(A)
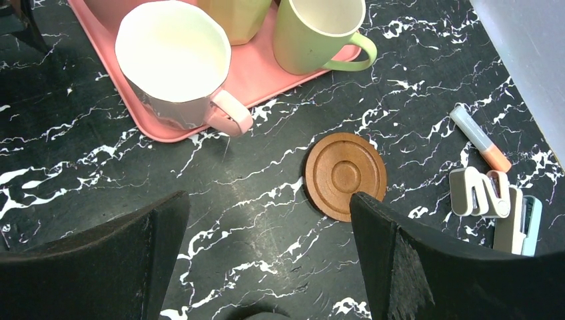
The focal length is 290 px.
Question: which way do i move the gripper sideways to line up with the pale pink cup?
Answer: Left.

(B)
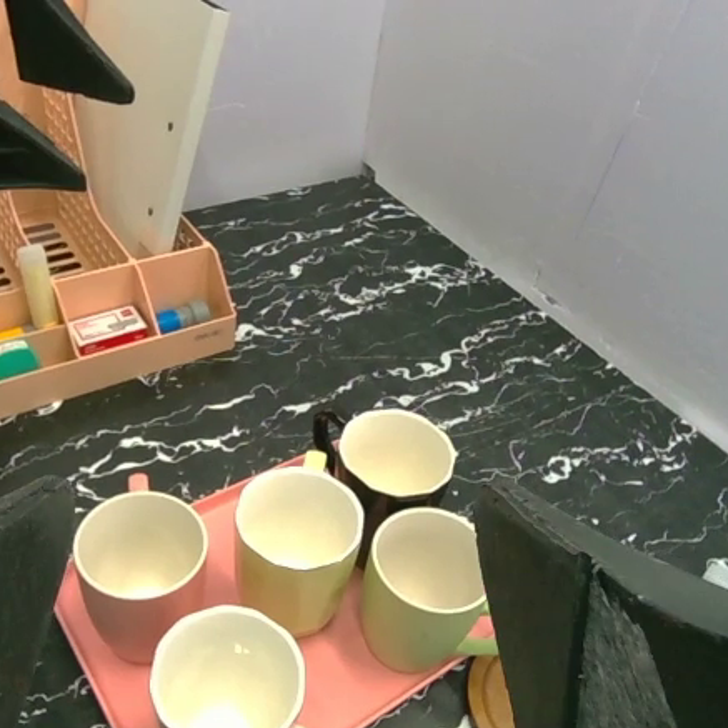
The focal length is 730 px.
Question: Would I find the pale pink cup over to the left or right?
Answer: Left.

